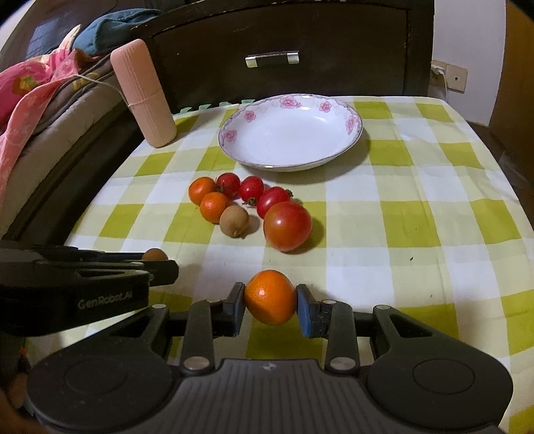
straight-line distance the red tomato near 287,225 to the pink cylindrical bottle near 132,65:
31.0 cm
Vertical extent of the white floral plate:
3.1 cm
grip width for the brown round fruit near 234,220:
2.7 cm
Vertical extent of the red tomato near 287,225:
3.6 cm
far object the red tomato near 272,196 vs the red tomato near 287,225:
The red tomato near 272,196
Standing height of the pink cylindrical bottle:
17.7 cm
